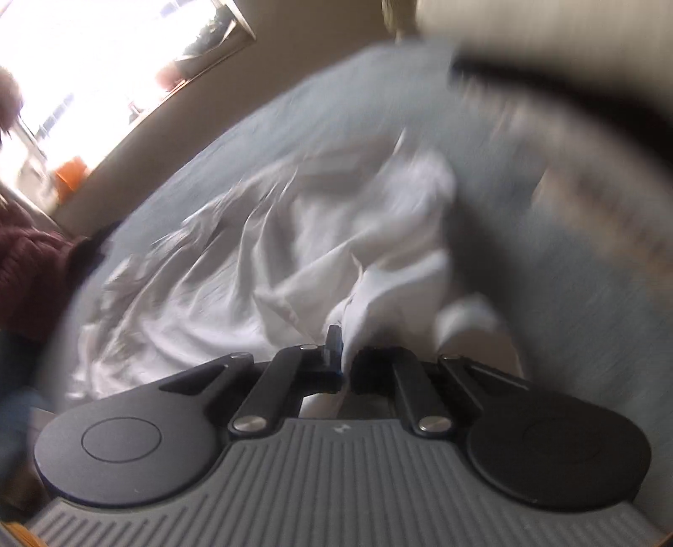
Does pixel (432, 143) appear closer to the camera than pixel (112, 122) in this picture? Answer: Yes.
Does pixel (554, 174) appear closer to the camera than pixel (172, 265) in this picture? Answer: Yes.
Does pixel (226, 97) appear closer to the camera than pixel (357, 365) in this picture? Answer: No.
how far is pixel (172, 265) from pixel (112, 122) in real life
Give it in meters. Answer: 2.002m.
